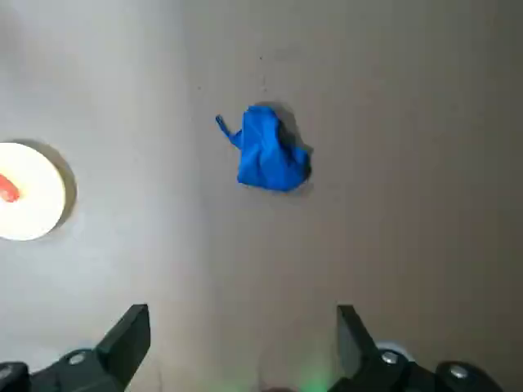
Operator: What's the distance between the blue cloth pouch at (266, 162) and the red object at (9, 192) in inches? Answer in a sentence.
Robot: Taking depth into account, the blue cloth pouch at (266, 162) and the red object at (9, 192) are 19 inches apart.
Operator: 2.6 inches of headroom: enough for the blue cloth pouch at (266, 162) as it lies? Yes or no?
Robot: Yes.
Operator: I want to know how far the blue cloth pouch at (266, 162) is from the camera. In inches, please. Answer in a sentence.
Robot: Measured from the camera, the blue cloth pouch at (266, 162) is 22 inches away.
